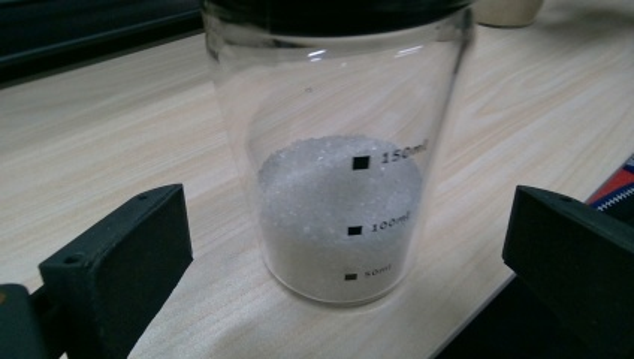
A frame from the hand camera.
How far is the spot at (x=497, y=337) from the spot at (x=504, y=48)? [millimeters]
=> That's roughly 237 mm.
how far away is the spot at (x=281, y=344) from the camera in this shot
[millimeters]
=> The spot at (x=281, y=344) sits about 106 mm away.
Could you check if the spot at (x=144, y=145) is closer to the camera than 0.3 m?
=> Yes
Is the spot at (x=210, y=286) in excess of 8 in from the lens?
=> No
